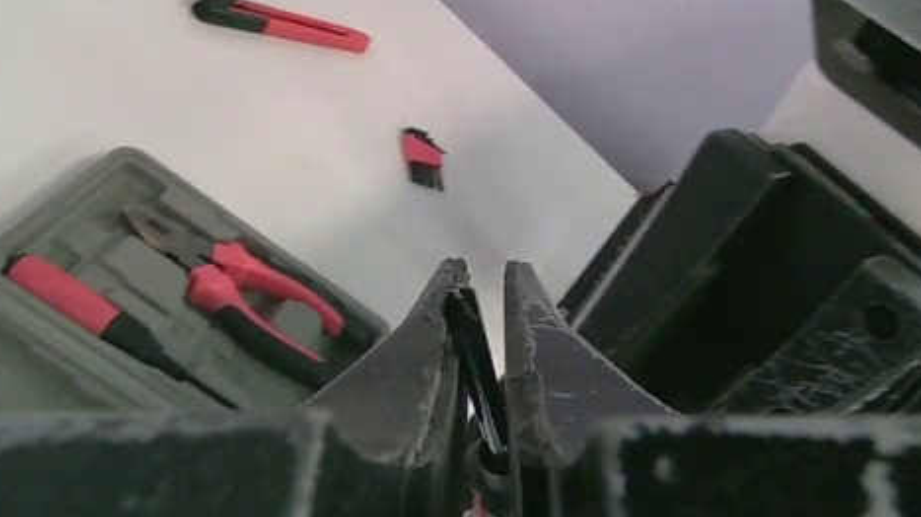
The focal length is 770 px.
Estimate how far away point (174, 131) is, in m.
0.513
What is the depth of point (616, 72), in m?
0.842
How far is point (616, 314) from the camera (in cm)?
19.4
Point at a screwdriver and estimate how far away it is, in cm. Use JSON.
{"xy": [32, 273], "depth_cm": 37.5}
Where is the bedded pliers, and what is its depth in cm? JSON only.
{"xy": [221, 269], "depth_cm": 44.5}
